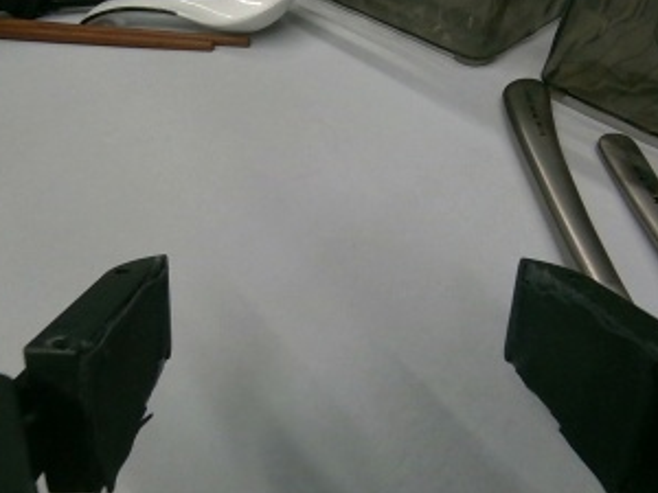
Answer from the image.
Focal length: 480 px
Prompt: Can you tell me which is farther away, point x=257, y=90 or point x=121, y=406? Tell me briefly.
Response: It's point x=257, y=90.

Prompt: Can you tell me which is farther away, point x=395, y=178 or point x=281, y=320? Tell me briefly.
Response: It's point x=395, y=178.

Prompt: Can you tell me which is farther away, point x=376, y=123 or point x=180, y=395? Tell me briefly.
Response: It's point x=376, y=123.

